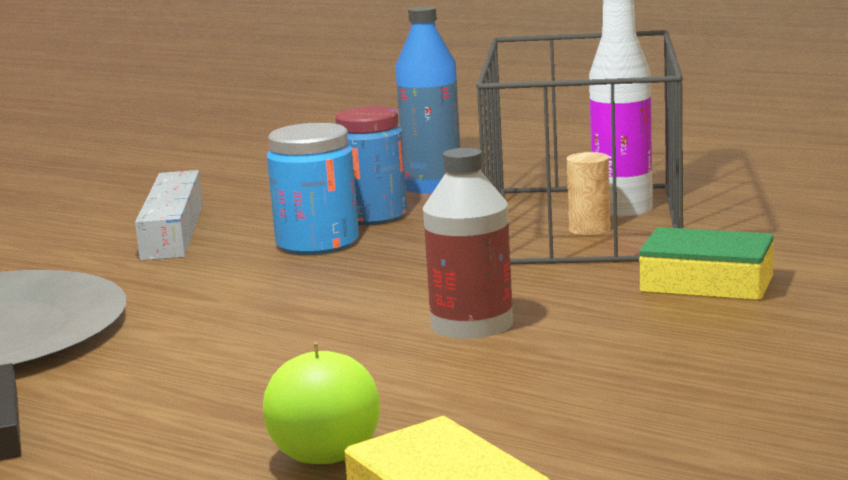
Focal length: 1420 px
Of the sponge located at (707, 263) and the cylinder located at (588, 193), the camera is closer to the sponge.
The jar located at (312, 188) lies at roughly 1.33 meters from the camera.
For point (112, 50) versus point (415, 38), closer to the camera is point (415, 38).
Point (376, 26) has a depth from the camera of 2.66 meters.
